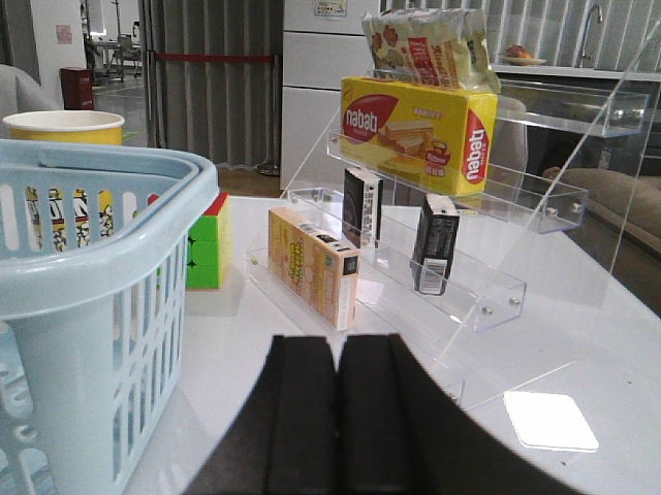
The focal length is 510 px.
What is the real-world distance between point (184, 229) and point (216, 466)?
22.4 cm

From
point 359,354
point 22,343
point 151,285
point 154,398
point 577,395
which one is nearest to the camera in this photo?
point 359,354

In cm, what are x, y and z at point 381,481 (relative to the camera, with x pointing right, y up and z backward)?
(0.8, -3.6, -7.5)

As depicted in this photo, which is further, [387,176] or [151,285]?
[387,176]

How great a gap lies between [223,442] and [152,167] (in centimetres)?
34.3

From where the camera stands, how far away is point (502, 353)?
0.493 m

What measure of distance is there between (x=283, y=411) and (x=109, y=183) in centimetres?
35.0

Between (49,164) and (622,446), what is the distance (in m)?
0.482

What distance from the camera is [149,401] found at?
13.21 inches

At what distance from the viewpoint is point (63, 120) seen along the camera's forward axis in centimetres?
58.4

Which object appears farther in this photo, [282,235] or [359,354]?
[282,235]

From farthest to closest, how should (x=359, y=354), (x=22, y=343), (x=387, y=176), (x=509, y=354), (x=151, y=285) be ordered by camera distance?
1. (x=387, y=176)
2. (x=509, y=354)
3. (x=151, y=285)
4. (x=22, y=343)
5. (x=359, y=354)

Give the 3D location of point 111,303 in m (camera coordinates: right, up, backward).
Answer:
(-0.100, -0.032, -0.236)

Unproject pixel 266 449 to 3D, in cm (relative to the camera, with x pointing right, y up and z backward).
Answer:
(-0.9, -3.2, -7.7)

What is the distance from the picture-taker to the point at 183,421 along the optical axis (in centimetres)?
38.4

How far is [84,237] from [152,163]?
0.084 metres

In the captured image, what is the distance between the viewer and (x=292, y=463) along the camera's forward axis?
7.6 cm

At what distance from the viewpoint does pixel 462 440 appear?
7.7 centimetres

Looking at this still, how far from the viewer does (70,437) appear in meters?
0.252

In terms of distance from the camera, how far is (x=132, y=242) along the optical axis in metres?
0.224

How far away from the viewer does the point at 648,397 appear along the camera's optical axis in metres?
0.440

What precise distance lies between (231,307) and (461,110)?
30.4 centimetres

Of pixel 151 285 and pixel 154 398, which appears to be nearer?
pixel 151 285
